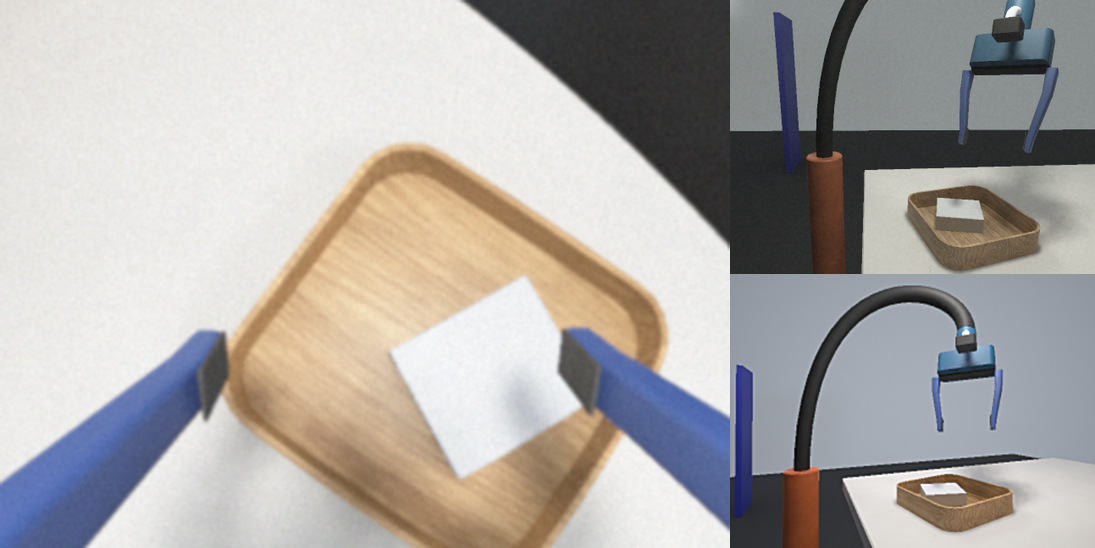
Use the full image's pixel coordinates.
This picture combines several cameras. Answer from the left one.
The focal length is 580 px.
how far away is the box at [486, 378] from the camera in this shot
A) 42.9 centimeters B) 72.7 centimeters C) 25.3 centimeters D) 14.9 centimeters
C) 25.3 centimeters

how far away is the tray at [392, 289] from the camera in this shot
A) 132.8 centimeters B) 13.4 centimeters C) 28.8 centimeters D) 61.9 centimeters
C) 28.8 centimeters

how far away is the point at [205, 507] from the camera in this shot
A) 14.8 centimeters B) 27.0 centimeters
B) 27.0 centimeters

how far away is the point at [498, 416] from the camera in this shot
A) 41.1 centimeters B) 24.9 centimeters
B) 24.9 centimeters

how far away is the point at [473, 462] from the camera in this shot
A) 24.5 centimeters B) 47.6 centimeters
A) 24.5 centimeters

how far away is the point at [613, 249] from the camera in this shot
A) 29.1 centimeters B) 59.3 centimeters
A) 29.1 centimeters

